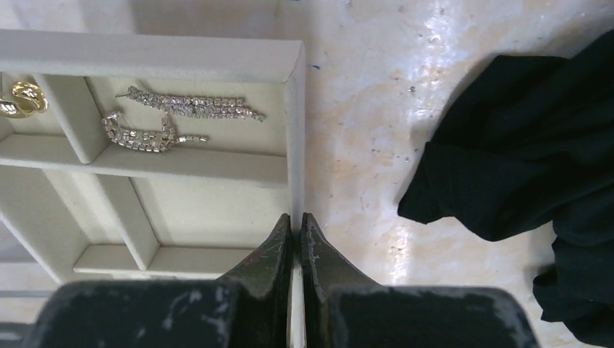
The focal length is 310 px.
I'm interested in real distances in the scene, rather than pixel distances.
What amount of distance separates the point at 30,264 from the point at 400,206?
339mm

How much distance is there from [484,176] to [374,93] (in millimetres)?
71

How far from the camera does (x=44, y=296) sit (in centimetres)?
31.7

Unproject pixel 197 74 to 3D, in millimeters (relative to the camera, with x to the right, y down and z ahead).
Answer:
(-30, -28, 85)

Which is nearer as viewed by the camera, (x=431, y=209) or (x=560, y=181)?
(x=560, y=181)

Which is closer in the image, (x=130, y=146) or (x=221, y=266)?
(x=130, y=146)

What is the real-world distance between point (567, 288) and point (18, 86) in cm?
30.2

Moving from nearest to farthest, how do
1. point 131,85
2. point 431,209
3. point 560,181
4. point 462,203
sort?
point 131,85
point 560,181
point 462,203
point 431,209

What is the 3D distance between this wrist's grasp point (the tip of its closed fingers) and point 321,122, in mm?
64

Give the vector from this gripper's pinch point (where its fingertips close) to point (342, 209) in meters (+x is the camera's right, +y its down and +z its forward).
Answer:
(0.029, 0.003, 0.068)

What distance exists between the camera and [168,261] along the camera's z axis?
0.167 m

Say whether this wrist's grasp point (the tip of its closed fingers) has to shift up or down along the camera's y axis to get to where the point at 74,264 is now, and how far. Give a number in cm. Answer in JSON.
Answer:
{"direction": "down", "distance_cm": 2.7}

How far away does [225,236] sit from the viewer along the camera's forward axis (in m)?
0.165

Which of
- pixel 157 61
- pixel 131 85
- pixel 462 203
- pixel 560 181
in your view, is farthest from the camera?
pixel 462 203

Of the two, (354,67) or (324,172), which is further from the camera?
(324,172)

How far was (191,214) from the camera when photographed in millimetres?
156

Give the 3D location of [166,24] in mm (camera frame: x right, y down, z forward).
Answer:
(-73, -79, 162)

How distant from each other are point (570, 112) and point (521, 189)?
40 millimetres

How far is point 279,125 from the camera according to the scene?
124 mm

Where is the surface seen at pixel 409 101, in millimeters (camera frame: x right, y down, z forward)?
(56, -41, 172)

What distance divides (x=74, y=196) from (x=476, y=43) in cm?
21.2

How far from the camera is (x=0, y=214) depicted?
5.20 inches

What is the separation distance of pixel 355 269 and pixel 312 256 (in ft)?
0.051

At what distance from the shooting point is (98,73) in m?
0.086

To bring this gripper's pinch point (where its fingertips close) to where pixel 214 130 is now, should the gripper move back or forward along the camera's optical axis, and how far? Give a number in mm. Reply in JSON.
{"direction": "back", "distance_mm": 22}

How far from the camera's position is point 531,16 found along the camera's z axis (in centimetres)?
14.5

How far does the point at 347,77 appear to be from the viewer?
16.9cm
